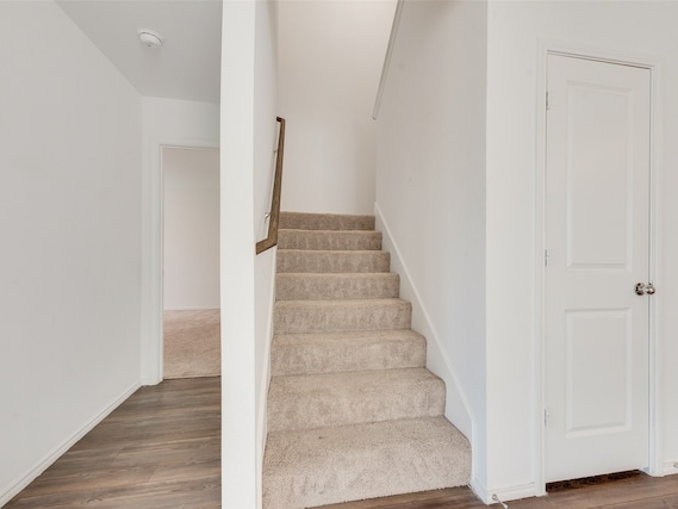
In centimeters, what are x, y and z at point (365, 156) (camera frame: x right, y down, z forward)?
(34, -123, 413)

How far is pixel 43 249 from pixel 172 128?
4.98 feet

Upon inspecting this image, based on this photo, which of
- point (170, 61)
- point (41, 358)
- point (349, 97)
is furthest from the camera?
point (349, 97)

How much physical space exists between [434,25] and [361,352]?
6.40 ft

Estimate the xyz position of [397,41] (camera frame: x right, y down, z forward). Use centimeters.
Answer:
(45, -163, 249)

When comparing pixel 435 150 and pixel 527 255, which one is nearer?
pixel 527 255

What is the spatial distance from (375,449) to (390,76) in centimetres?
263

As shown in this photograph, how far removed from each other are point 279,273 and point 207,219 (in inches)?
157

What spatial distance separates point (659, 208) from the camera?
154 cm

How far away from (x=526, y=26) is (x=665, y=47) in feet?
2.61

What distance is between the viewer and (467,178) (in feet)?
5.03

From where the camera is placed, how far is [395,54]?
254 cm

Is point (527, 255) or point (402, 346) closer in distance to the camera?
point (527, 255)

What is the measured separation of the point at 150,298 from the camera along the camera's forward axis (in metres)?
2.84

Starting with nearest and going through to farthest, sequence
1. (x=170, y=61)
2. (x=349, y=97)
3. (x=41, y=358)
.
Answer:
(x=41, y=358) → (x=170, y=61) → (x=349, y=97)

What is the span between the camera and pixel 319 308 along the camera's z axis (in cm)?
212

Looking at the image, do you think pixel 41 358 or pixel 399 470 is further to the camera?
pixel 41 358

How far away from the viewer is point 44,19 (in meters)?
1.76

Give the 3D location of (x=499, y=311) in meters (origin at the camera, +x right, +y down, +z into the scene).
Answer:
(0.71, 0.25, 1.40)

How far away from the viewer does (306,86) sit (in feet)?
13.0

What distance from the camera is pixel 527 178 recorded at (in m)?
1.43

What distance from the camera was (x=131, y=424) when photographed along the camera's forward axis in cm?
217

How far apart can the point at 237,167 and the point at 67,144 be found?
1396 mm
